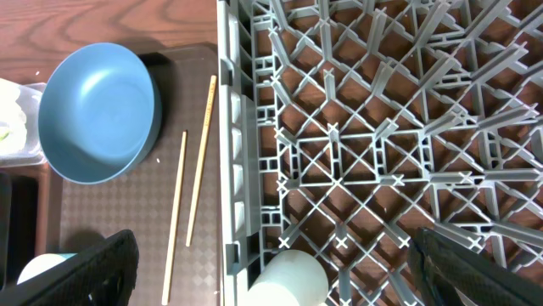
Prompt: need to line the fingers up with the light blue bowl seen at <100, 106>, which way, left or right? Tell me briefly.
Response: Left!

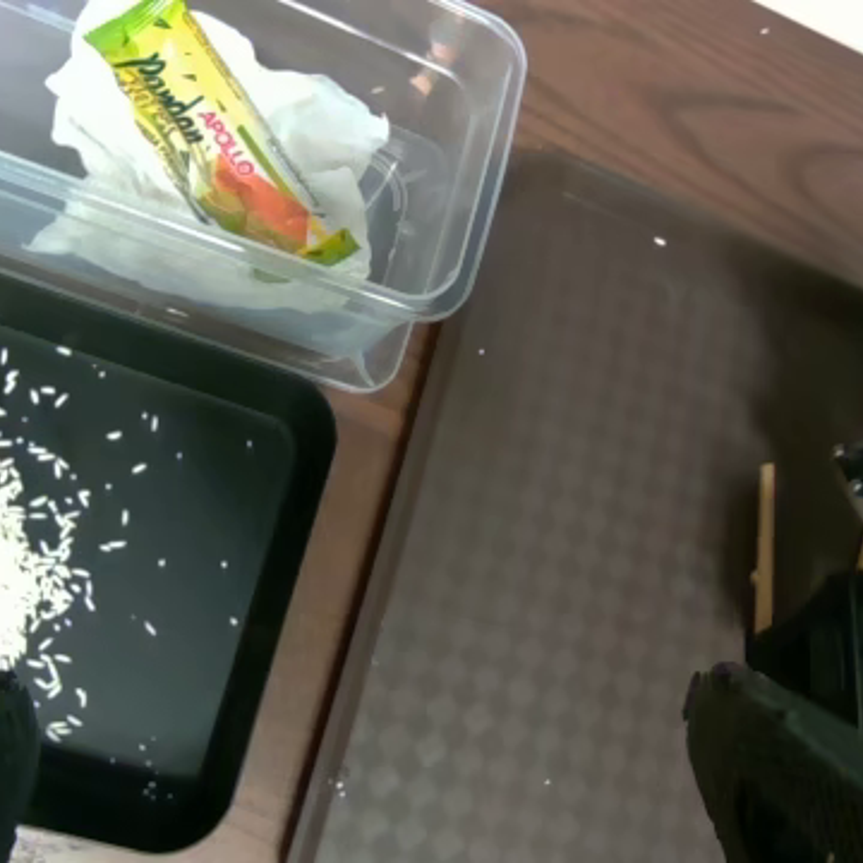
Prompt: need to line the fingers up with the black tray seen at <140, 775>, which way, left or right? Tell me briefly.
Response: Left!

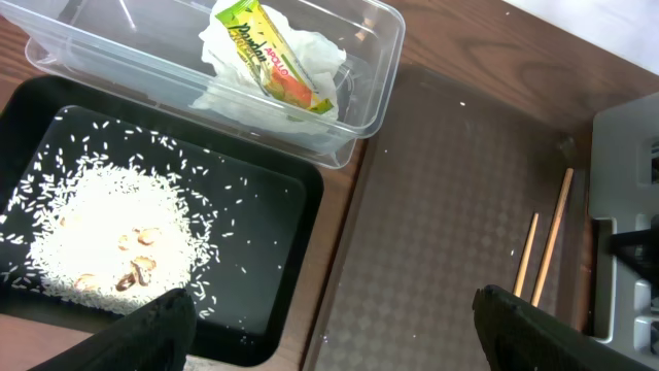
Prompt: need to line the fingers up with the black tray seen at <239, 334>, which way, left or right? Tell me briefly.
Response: Left!

